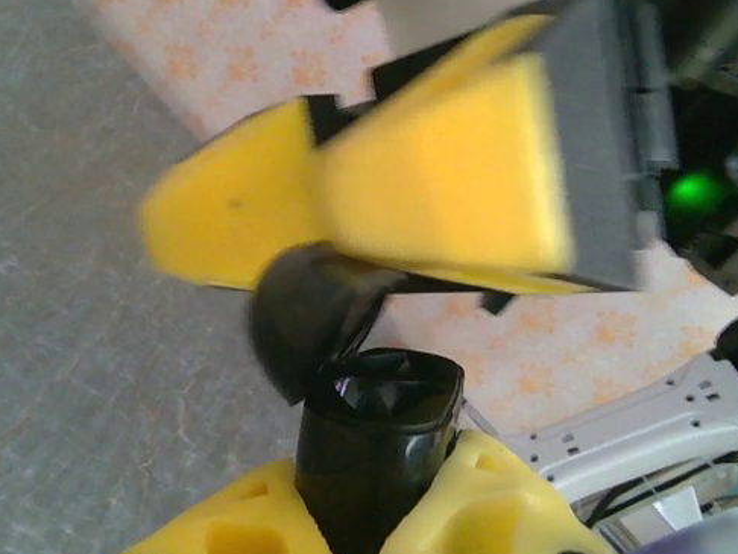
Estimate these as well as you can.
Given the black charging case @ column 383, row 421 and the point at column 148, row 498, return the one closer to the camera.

The black charging case @ column 383, row 421, I think.

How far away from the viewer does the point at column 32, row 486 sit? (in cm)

It's 37.7 centimetres away.

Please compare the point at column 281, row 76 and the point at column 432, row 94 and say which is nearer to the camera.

The point at column 432, row 94 is closer.

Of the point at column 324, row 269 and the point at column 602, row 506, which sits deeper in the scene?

The point at column 602, row 506 is further.

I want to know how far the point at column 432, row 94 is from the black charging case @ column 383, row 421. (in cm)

That's roughly 5.2 centimetres.

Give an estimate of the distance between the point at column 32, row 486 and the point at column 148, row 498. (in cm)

Best guess: 8.0 centimetres.

